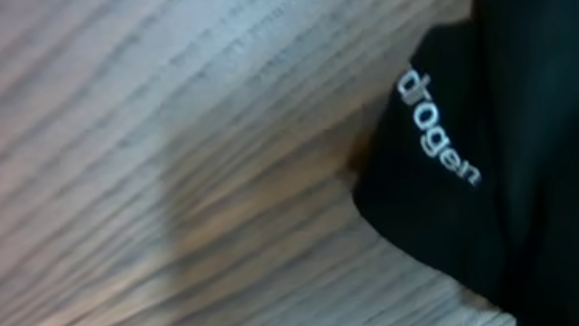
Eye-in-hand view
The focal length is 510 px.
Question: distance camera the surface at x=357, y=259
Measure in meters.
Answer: about 0.164 m

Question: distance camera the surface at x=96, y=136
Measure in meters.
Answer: about 0.162 m

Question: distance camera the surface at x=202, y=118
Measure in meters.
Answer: about 0.160 m

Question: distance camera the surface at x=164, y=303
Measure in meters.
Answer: about 0.169 m

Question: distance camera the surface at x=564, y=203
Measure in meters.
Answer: about 0.145 m

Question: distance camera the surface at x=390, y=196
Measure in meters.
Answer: about 0.155 m

